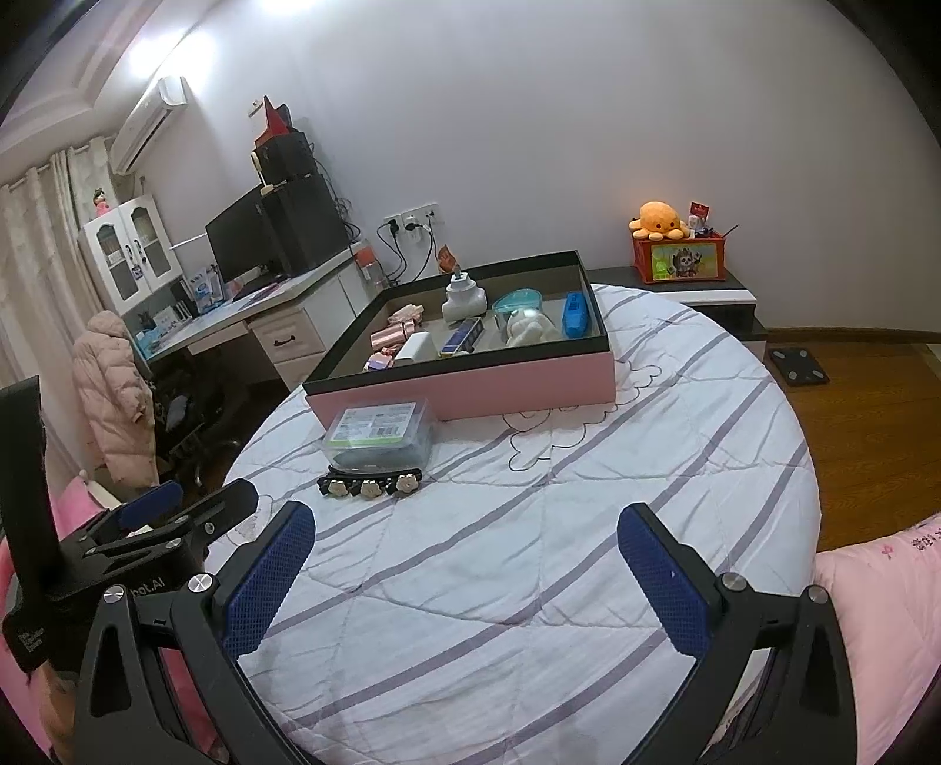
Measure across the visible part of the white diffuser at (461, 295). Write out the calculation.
Real span ≈ 4.8 cm
Endpoints: (447, 300), (483, 289)
Apparent span = √((483 − 447)² + (300 − 289)²) = 38 px
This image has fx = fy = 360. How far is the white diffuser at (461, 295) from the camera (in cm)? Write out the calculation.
Distance from the camera = focal length × real span ÷ apparent span = 360 × 4.8 ÷ 38 = 45.5 cm
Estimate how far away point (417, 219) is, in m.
1.36
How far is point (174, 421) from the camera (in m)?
1.45
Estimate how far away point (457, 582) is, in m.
0.19
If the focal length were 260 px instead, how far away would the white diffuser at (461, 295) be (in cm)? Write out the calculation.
Distance from the camera = focal length × real span ÷ apparent span = 260 × 4.8 ÷ 38 = 32.8 cm
